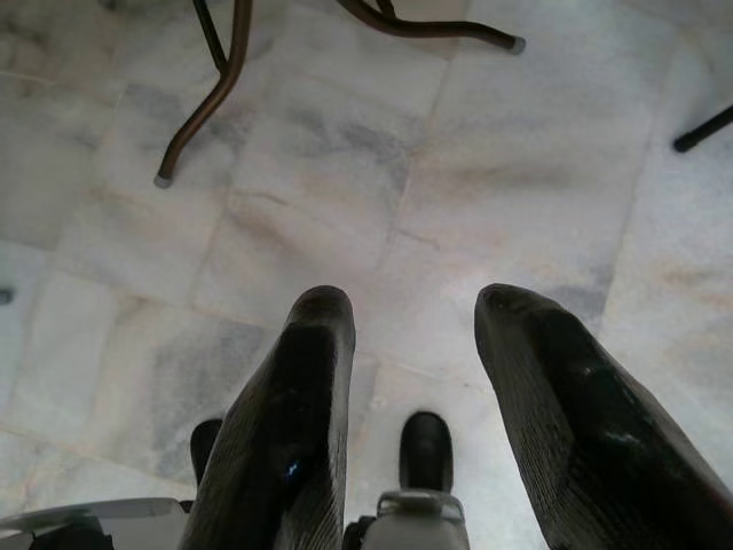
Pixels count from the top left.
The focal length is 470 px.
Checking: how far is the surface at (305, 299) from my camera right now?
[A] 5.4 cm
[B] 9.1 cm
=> [B] 9.1 cm
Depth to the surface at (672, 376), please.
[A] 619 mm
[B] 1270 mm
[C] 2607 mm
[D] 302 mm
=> [A] 619 mm
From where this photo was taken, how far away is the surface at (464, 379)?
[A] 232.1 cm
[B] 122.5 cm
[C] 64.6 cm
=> [C] 64.6 cm
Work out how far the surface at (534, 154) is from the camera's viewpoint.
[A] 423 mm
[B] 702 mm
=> [B] 702 mm
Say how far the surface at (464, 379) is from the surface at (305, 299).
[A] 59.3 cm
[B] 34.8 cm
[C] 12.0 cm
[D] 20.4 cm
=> [A] 59.3 cm
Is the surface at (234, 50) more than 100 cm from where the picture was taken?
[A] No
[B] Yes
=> [A] No
